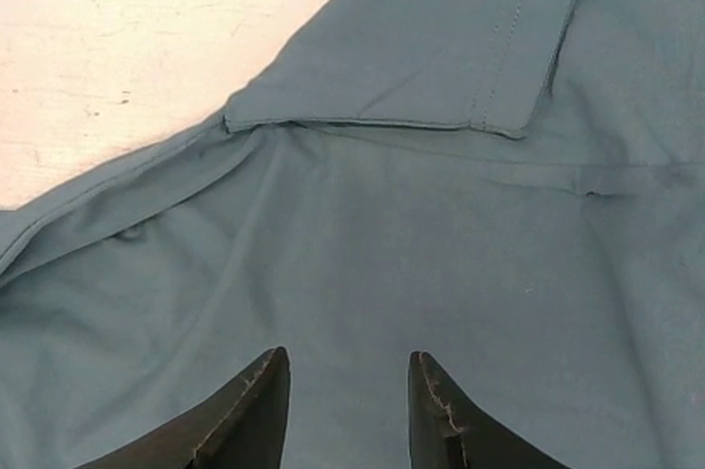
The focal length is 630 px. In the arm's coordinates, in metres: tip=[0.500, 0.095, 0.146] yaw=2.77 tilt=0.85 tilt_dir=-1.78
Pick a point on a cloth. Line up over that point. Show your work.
Cloth: pixel (474, 171)
Spot straight below the gripper: (412, 322)
Error right in the image ~ 0.025 m
Error up in the image ~ 0.062 m
Image right, in the arm's axes = (cos(yaw), sin(yaw)) = (cos(2.77), sin(2.77)) = (-0.932, 0.363)
Image up, in the arm's axes = (-sin(yaw), cos(yaw)) = (-0.363, -0.932)
Move = error right * image right + error up * image up = 0.025 * (-0.932, 0.363) + 0.062 * (-0.363, -0.932) = (-0.046, -0.049) m
Goal = tip + move = (0.500, 0.095) + (-0.046, -0.049) = (0.454, 0.046) m
Length of the move = sqrt((-0.046)**2 + (-0.049)**2) = 0.067 m
Lined up before the move (within 0.02 m)? 0.067 >= 0.02, so no
